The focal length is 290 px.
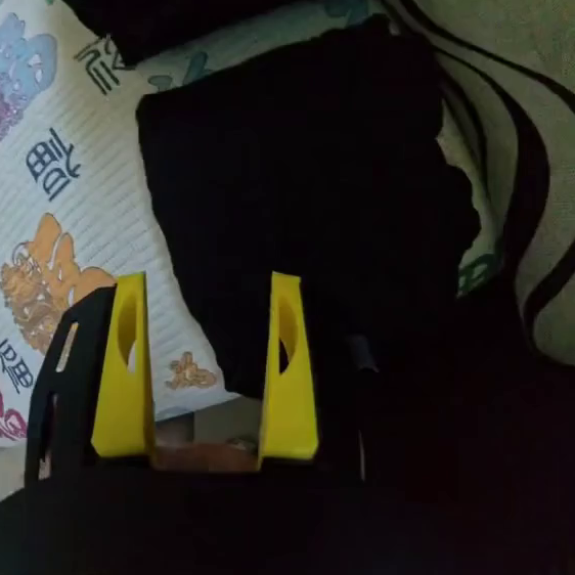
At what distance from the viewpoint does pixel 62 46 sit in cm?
18.0

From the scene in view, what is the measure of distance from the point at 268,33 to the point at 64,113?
0.746ft

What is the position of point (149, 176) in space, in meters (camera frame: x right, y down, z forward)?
(-0.123, -0.105, 0.234)

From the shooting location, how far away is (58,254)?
0.247m

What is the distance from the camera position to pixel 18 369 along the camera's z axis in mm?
294

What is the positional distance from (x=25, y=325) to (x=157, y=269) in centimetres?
22.4

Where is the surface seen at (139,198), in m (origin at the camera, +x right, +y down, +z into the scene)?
(-0.140, -0.087, 0.245)

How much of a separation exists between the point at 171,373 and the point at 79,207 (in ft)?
0.713

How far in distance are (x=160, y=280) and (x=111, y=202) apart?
0.096 metres

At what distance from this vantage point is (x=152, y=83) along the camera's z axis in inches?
8.46

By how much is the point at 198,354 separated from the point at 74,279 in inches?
6.54

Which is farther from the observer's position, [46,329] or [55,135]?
[46,329]

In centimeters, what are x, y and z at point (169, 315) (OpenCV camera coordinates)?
(-12.2, 3.0, 28.2)

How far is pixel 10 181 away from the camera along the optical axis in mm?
213

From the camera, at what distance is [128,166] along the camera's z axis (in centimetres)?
23.4

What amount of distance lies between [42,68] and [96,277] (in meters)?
0.261

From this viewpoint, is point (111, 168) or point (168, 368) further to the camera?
point (168, 368)

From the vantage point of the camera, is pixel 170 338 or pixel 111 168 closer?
pixel 111 168

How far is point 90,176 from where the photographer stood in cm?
23.1

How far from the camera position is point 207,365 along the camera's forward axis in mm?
311

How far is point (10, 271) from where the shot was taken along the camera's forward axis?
0.244 m
